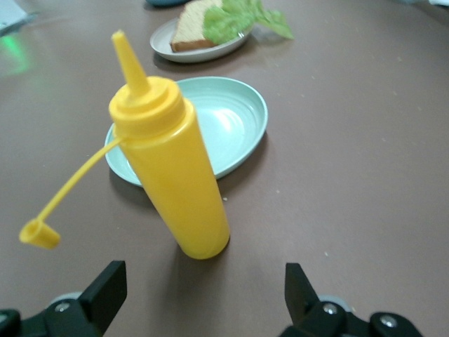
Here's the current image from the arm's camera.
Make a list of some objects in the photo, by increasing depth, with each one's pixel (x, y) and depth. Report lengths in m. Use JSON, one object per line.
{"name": "yellow squeeze bottle", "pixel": [156, 129], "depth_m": 0.133}
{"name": "light blue plate", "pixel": [233, 116], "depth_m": 0.351}
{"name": "green lettuce leaf", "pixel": [222, 24], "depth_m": 0.489}
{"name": "bread slice", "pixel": [188, 36], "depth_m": 0.508}
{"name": "white plate", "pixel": [160, 41], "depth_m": 0.532}

